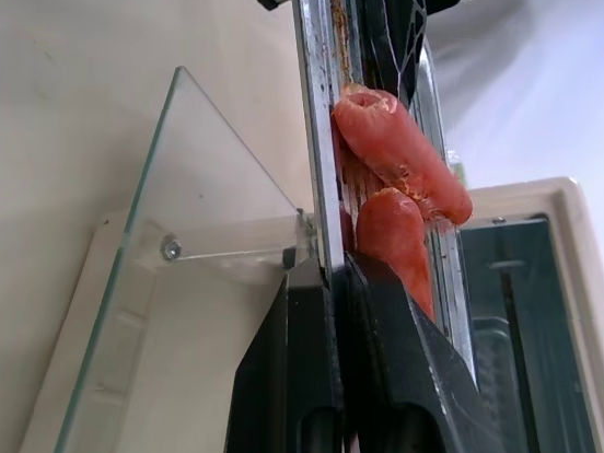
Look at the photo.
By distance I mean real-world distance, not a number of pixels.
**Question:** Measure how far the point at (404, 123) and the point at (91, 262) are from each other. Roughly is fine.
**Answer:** It comes to 13 cm.

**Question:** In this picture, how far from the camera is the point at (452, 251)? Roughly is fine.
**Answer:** Looks like 17 cm.

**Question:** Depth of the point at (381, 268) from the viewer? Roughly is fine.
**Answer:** It's about 8 cm away.

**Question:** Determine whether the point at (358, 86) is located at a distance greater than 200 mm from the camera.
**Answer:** No

